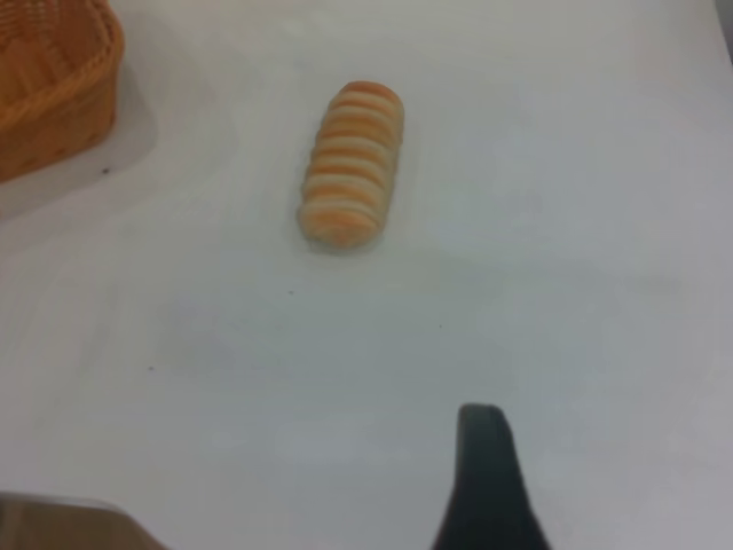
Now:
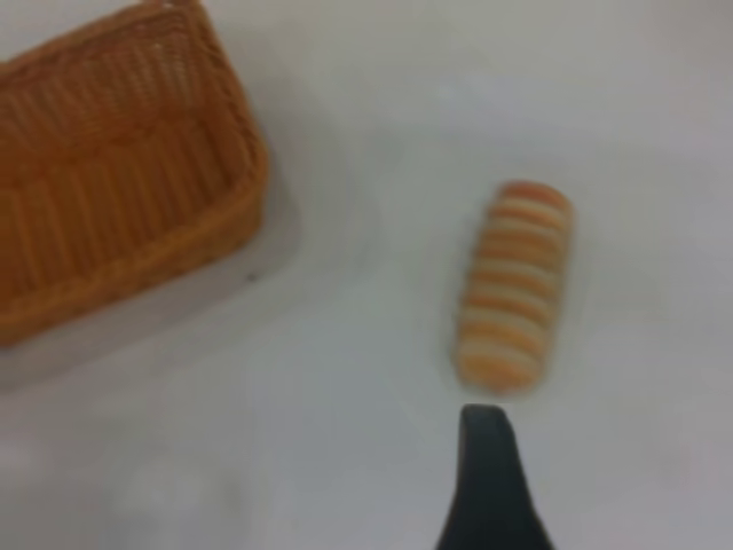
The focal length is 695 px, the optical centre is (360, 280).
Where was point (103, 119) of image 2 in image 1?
out of view
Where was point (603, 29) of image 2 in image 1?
out of view
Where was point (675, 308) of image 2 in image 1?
[488, 190]
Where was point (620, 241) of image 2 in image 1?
[443, 142]
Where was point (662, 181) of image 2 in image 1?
[475, 99]
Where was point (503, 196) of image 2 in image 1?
[344, 92]
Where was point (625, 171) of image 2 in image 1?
[446, 91]
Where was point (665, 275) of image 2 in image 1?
[480, 166]
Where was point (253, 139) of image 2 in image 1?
[111, 26]
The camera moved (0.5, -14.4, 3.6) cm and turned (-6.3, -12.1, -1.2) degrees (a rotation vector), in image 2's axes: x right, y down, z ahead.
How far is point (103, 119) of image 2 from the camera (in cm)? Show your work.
In image 1: out of view, so can't triangulate
Depth by eye: about 53.4 cm
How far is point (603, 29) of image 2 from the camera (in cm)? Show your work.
In image 1: out of view, so can't triangulate
Depth by eye: about 57.6 cm
